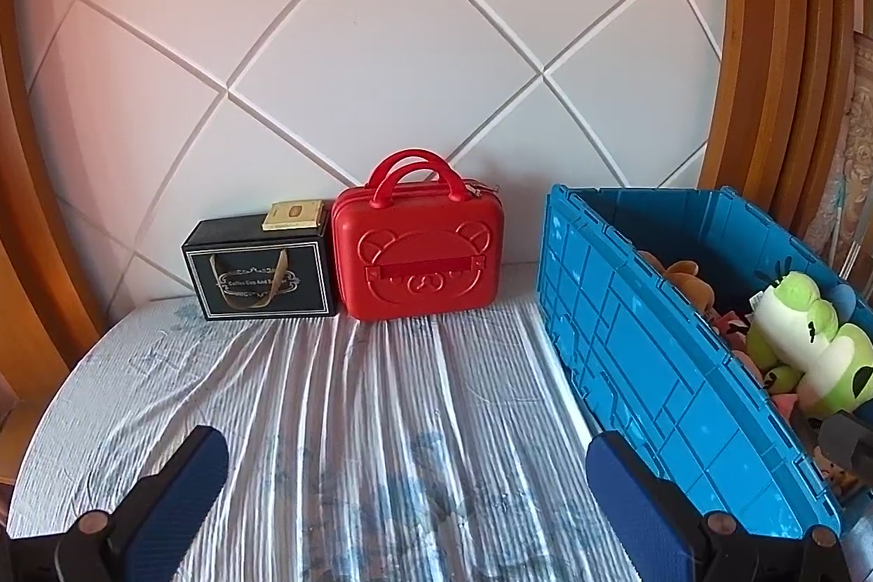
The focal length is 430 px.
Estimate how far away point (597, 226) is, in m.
0.494
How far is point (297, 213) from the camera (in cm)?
77.8
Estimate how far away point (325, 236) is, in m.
0.752
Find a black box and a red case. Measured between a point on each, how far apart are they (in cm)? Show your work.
Black box: pixel (234, 258), depth ≈ 74.5 cm
Red case: pixel (413, 248), depth ≈ 71.4 cm
Gap across the image ≈ 32.6 cm
Depth gap = 74.5 - 71.4 = 3.1 cm
Distance = sqrt(gap across the image^2 + depth gap^2) = sqrt(32.6^2 + 3.1^2) = 32.7 cm
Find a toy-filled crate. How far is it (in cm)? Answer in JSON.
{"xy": [655, 375], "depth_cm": 38.9}
